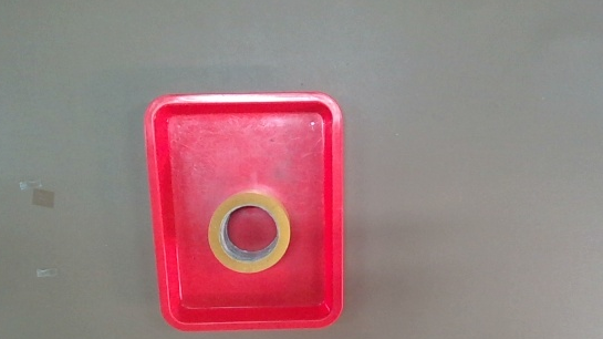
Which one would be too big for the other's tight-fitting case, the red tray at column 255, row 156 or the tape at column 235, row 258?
the red tray
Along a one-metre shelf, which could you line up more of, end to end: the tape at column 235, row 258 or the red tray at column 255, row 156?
the tape
